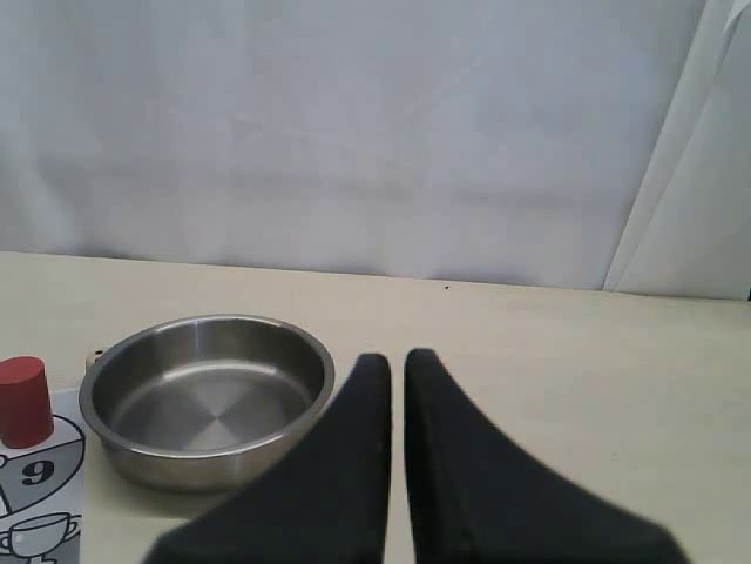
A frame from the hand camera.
how wide would u say the bowl is
about 0.167 m
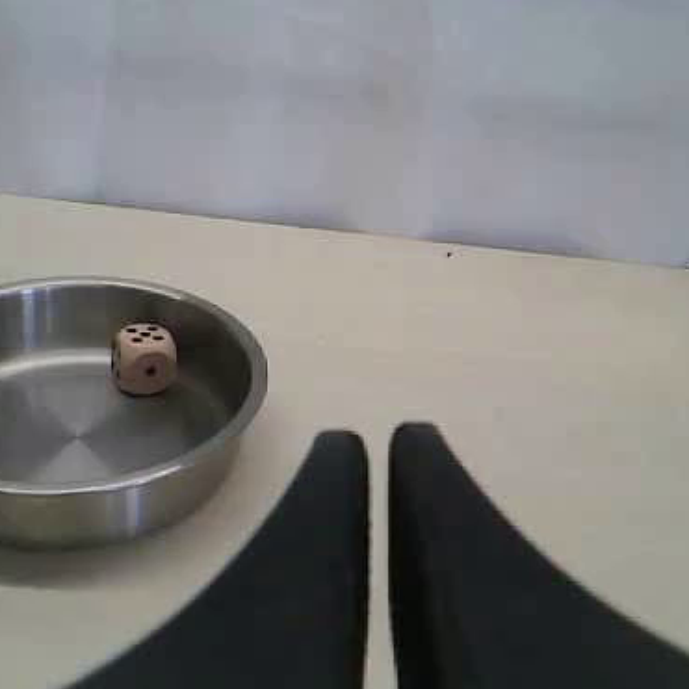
how wide would u say the die is
about 0.032 m
